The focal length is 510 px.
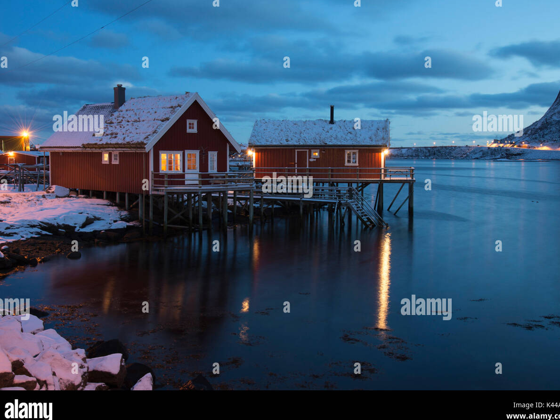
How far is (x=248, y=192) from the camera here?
37.8 m

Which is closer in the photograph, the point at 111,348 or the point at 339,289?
the point at 111,348

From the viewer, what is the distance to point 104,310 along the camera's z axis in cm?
1544

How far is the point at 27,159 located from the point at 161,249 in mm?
46571

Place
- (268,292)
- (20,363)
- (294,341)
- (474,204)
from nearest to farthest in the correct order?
1. (20,363)
2. (294,341)
3. (268,292)
4. (474,204)

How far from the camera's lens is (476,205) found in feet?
182

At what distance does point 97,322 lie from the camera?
1429cm

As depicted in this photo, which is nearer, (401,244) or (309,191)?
(401,244)

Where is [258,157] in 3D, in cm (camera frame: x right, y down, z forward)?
(-168, -418, 4057)

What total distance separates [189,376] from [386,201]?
50.7m

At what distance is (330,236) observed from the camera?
30688 mm

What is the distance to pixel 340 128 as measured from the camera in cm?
4046

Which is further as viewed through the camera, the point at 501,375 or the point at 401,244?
the point at 401,244

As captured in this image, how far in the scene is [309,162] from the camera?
130 feet

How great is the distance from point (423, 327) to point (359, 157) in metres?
25.5

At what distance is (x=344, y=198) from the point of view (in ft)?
110

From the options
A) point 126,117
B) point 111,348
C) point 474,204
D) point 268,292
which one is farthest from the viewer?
point 474,204

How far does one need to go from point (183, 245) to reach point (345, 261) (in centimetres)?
836

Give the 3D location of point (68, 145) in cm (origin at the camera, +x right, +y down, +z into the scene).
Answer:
(-1368, -417, 3324)

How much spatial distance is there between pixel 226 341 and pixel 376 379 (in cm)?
407

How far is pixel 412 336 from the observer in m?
13.9

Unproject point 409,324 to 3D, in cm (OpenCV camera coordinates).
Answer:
(379, 337, 1495)

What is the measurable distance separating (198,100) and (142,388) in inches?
843
